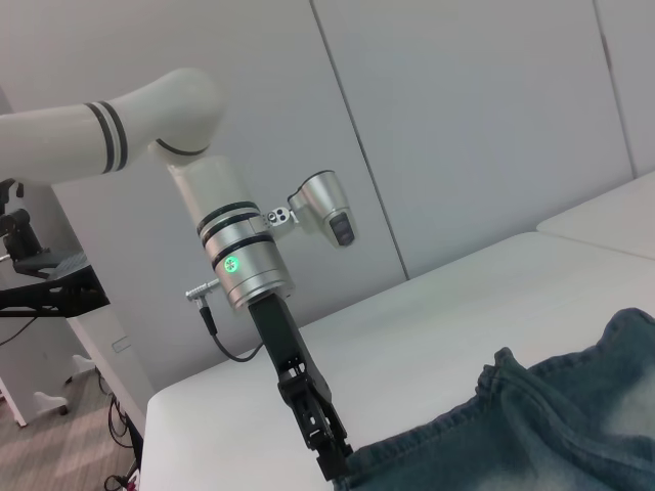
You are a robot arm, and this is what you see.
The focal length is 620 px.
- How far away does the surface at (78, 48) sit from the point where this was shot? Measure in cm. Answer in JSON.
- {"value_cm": 76.2}
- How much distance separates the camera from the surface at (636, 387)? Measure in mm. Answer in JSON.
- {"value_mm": 478}
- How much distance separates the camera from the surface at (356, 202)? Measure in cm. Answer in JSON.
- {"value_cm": 88.6}
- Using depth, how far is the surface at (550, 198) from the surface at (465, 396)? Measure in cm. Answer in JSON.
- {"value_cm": 49.2}
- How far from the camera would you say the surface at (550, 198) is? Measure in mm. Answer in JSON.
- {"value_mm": 950}
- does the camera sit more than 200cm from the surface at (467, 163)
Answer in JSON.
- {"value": false}
